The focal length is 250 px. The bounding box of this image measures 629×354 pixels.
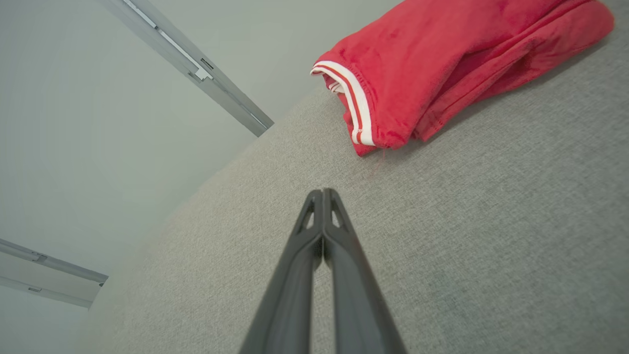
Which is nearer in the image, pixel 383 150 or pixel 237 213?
pixel 383 150

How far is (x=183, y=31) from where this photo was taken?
549 millimetres

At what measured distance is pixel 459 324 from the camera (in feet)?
0.429

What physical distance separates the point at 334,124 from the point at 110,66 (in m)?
0.598

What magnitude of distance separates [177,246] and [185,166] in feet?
1.465

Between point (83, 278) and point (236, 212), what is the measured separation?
3.661 feet

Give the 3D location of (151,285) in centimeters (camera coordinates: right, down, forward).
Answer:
(-24.4, 16.4, 36.1)

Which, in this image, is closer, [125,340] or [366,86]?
[366,86]

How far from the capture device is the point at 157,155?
713 millimetres

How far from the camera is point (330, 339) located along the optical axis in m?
0.166

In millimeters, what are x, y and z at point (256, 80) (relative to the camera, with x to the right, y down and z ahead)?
(-154, -258, 654)

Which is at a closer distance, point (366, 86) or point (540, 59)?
point (540, 59)

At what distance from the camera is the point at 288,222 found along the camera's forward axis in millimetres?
248

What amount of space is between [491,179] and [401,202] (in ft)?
0.194

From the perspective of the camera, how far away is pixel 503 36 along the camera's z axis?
0.167 m

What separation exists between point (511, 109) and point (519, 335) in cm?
14.5

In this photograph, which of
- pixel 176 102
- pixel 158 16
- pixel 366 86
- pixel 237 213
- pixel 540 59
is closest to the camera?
pixel 540 59

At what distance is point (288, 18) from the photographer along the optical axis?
22.74 inches

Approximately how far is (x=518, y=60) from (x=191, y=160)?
2.560 ft

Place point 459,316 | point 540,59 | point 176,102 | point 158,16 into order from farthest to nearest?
point 176,102, point 158,16, point 540,59, point 459,316

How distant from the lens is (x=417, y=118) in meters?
0.182

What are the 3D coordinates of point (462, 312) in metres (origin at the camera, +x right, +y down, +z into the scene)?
(0.081, 0.074, 0.132)

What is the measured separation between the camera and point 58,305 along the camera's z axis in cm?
87.4
